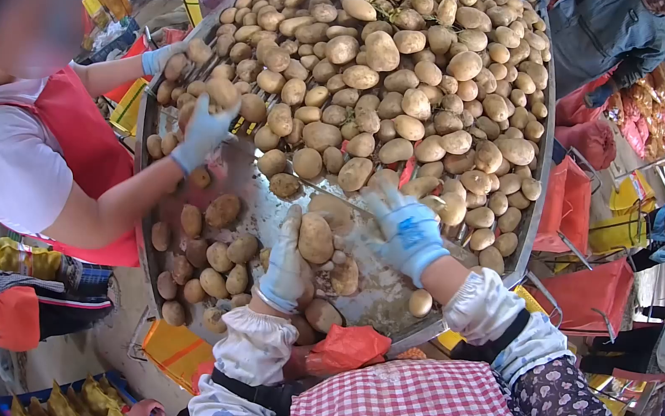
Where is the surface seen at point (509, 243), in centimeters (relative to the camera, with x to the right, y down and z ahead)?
(35.5, 7.3, 42.8)

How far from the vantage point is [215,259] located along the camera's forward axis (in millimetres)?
439

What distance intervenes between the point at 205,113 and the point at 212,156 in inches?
6.08

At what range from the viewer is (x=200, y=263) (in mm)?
457

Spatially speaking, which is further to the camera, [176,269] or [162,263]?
[162,263]

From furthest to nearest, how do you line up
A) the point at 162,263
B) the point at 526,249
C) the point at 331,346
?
the point at 162,263, the point at 526,249, the point at 331,346

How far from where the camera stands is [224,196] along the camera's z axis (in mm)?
465

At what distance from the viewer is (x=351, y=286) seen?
0.430 m

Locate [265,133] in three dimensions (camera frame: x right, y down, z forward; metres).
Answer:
(-0.128, -0.141, 0.468)

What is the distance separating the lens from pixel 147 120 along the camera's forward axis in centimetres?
50.1

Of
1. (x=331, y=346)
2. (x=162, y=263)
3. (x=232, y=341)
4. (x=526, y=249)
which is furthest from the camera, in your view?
(x=162, y=263)

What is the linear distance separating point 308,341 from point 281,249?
212 millimetres

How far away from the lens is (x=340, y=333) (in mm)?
350

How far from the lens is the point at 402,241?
13.29 inches

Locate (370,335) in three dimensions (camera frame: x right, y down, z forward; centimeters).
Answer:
(5.6, 19.3, 35.6)

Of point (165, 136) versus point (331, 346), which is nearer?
point (331, 346)

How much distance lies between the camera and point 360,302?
0.462 meters

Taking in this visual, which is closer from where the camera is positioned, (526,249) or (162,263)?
(526,249)

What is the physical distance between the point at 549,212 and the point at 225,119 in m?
0.924

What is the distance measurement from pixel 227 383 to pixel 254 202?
1.117 ft

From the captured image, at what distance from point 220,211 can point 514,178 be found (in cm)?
59.3

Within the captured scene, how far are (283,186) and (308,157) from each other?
0.069 metres

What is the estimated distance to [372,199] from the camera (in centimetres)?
37.1
